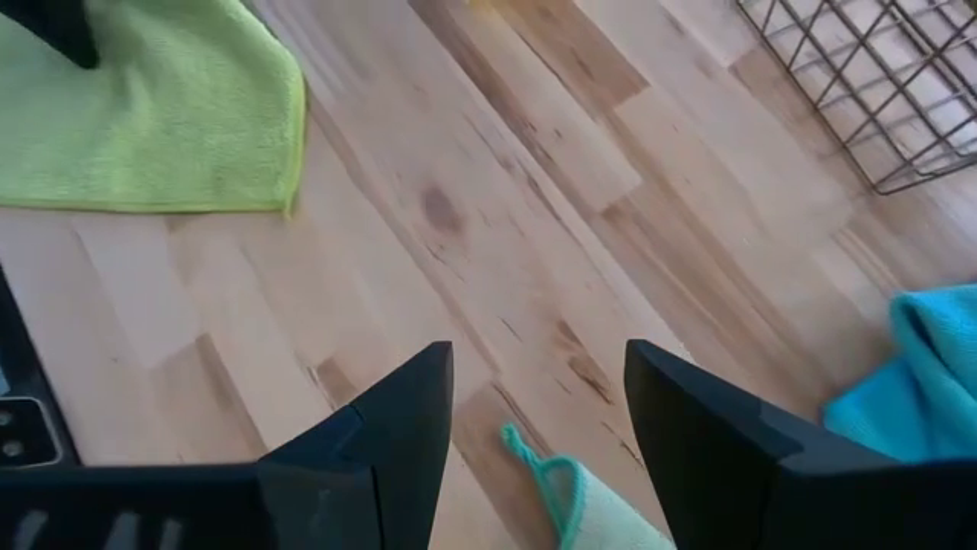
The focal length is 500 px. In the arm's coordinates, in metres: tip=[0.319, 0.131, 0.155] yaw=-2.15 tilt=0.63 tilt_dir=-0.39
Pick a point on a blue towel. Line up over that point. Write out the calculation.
Blue towel: at (904, 413)
Where the gripper would land: (560, 388)
Gap right in the picture ≈ 0.166 m
Gap up in the picture ≈ -0.012 m
Picture right, in the arm's axes = (cos(yaw), sin(yaw)) = (cos(-2.15), sin(-2.15)) = (-0.547, -0.837)
Picture up, in the arm's axes = (-sin(yaw), cos(yaw)) = (0.837, -0.547)
Move = gap right × picture right + gap up × picture up = 0.166 × (-0.547, -0.837) + (-0.012) × (0.837, -0.547) = (-0.101, -0.132) m
Target = tip + move = (0.319, 0.131) + (-0.101, -0.132) = (0.218, -0.001) m
Length of the move = √((-0.101)² + (-0.132)²) = 0.166 m
Lined up before moving (within 0.02 m)? 0.166 ≥ 0.02, so no
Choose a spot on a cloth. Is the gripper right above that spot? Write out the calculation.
Cloth: at (161, 132)
Where the gripper would land: (560, 388)
Gap right in the picture ≈ -0.260 m
Gap up in the picture ≈ 0.166 m
Picture right, in the arm's axes = (cos(yaw), sin(yaw)) = (cos(-2.15), sin(-2.15)) = (-0.547, -0.837)
Picture up, in the arm's axes = (-sin(yaw), cos(yaw)) = (0.837, -0.547)
Move = gap right × picture right + gap up × picture up = -0.260 × (-0.547, -0.837) + 0.166 × (0.837, -0.547) = (0.281, 0.127) m
Target = tip + move = (0.319, 0.131) + (0.281, 0.127) = (0.600, 0.258) m
Length of the move = √(0.281² + 0.127²) = 0.308 m
Lined up (within 0.02 m)? 0.308 ≥ 0.02, so no
